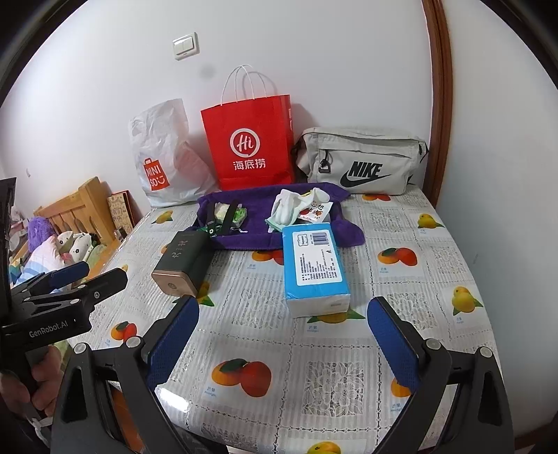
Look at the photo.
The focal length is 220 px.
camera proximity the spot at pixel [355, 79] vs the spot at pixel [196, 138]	The spot at pixel [355, 79].
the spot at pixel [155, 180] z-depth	54cm.
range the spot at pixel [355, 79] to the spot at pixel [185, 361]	78cm.
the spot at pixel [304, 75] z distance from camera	50cm.
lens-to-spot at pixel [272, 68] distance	49cm.
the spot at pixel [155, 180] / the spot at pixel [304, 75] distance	54cm.
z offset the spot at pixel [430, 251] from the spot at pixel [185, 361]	11cm.
